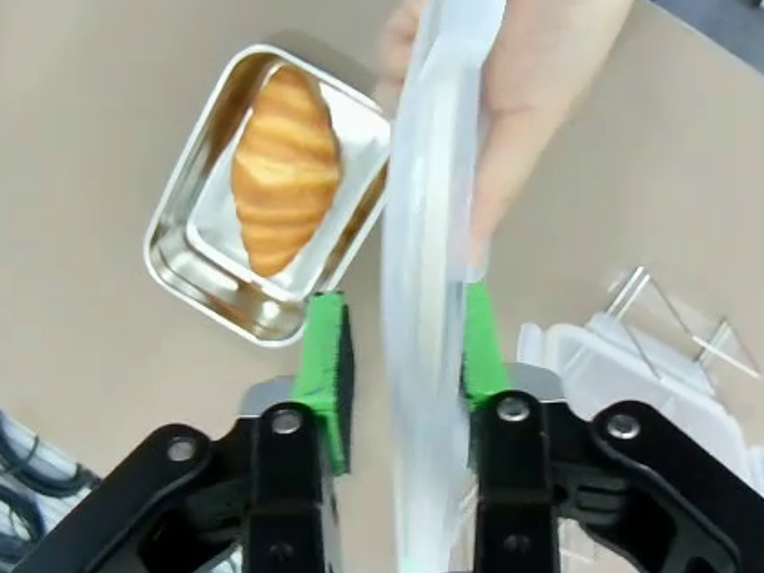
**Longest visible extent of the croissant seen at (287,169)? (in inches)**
5.1 inches.

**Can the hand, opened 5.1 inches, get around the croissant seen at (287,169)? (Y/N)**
Y

